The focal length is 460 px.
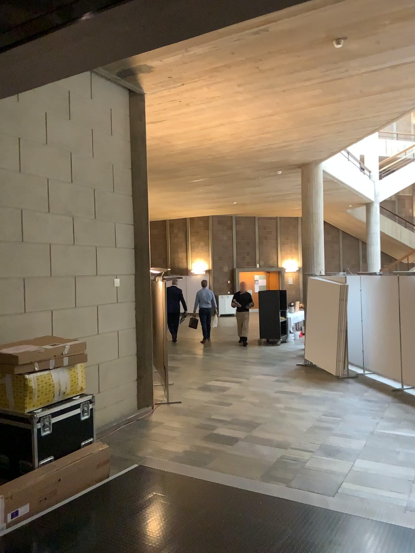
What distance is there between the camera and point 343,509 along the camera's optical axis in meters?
3.92

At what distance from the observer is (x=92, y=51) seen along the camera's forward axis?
6.06ft

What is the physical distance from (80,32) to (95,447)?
392 centimetres

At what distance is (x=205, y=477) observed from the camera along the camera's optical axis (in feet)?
15.2

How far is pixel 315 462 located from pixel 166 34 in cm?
437

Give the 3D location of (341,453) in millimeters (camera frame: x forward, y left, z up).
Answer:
(4957, -1432, -1924)

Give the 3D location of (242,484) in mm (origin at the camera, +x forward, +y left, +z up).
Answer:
(4465, -327, -2026)

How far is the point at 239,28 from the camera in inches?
66.6

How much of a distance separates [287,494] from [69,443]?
7.02 feet

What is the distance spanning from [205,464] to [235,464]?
12.4 inches

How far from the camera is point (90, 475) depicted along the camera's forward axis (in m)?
4.46

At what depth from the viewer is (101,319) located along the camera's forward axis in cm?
494

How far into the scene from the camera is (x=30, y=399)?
4309 mm

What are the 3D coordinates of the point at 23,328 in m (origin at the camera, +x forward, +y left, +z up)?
(4.37, 1.75, -0.51)

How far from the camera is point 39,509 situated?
391 cm

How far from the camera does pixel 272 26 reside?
1.68 meters
